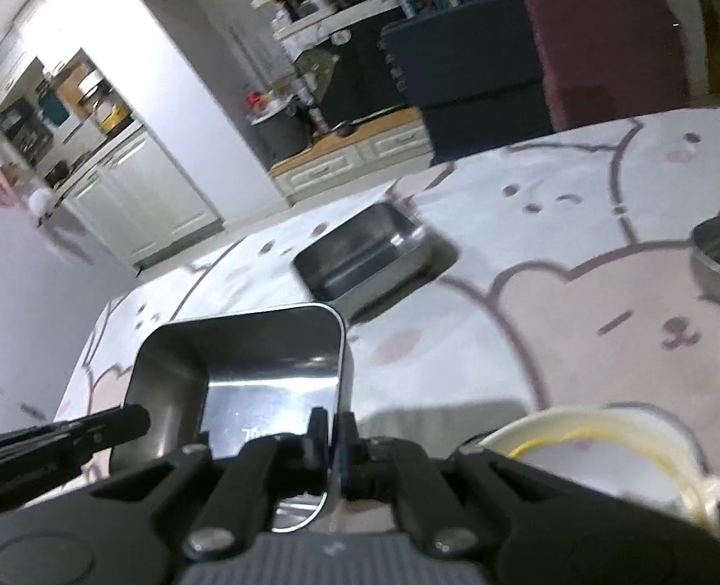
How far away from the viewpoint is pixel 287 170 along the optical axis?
2205mm

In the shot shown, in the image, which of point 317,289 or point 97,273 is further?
point 97,273

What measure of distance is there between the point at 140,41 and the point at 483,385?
2.19m

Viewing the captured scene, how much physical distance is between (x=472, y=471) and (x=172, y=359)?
19.2 centimetres

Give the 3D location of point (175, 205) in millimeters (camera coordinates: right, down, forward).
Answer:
(-1165, -577, 2399)

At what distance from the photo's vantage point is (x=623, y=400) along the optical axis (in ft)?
0.83

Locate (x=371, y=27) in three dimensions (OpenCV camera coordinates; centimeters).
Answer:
(7.2, -126.8, 167.4)

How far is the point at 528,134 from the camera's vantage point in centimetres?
107.5

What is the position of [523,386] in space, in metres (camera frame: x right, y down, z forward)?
(0.130, 0.071, 0.301)

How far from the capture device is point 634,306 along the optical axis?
296mm

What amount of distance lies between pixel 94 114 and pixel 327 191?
166.1 cm

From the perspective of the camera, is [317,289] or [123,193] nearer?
[317,289]

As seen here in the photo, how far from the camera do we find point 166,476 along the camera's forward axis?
0.237 ft

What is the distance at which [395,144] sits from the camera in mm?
2071

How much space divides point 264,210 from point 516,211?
2141 mm

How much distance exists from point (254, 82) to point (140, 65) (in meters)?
0.72

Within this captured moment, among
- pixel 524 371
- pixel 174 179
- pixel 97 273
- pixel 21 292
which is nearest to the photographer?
pixel 524 371

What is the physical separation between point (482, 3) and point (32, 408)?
152.7cm

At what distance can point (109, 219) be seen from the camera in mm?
2458

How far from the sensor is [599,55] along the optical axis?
137.2 centimetres

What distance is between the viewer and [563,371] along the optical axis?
29.3cm

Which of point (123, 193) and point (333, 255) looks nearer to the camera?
point (333, 255)

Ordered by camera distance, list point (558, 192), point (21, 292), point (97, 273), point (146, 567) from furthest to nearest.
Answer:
1. point (97, 273)
2. point (21, 292)
3. point (558, 192)
4. point (146, 567)
